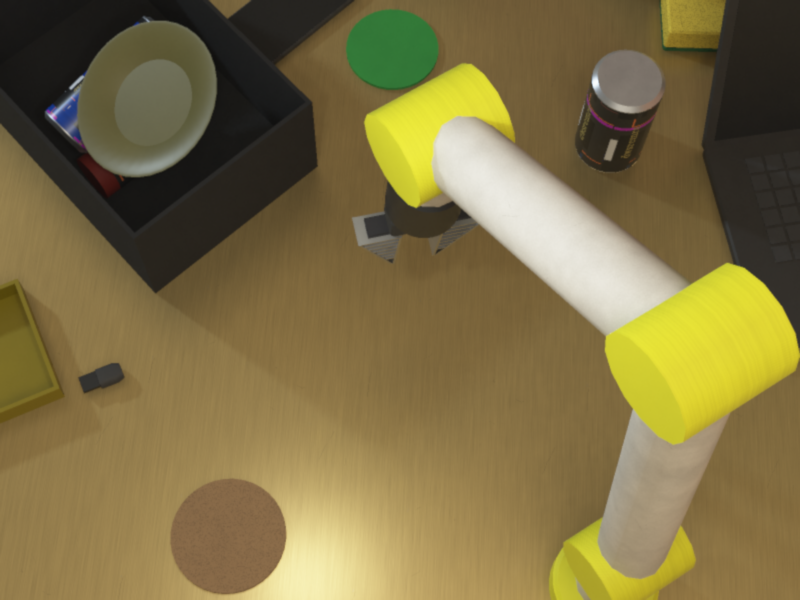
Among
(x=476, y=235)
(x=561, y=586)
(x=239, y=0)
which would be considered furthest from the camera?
(x=239, y=0)

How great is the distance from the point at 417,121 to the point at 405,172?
0.034 meters

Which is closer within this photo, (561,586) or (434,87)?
(434,87)

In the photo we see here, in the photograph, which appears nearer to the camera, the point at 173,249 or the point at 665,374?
the point at 665,374

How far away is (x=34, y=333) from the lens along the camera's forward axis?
1.194 m

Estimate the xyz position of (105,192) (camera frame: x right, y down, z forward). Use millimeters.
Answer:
(-275, -100, 1242)

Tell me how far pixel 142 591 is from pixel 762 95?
722mm

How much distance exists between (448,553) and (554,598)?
9.9 centimetres

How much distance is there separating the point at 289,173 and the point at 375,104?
126 millimetres

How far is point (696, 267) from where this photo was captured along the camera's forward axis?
1256 mm

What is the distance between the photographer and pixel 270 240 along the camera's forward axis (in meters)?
1.259

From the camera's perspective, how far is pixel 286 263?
1.250 m

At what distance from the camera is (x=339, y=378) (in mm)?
1207

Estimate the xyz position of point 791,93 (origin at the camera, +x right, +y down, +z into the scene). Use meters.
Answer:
(0.369, -0.195, 1.255)

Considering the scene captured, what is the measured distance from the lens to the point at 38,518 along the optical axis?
1.154 metres

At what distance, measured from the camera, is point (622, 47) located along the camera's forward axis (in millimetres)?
1347

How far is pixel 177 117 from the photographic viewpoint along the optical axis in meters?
1.181
